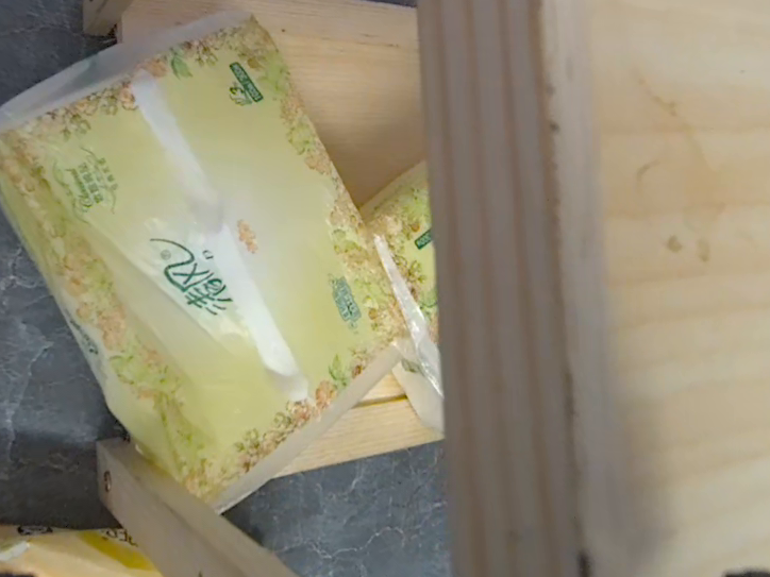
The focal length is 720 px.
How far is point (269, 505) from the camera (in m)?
0.30
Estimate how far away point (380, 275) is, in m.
0.26
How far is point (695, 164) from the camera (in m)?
0.12
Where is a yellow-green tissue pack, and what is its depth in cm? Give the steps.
Location: (166, 181)
Edges: (100, 53), (308, 443)
Apparent size = √((308 - 100)² + (443 - 53)²) = 442 px
True size ≈ 13.5 cm
Depth = focal length × true size / apparent size = 720 × 13.5 / 442 = 22.0 cm
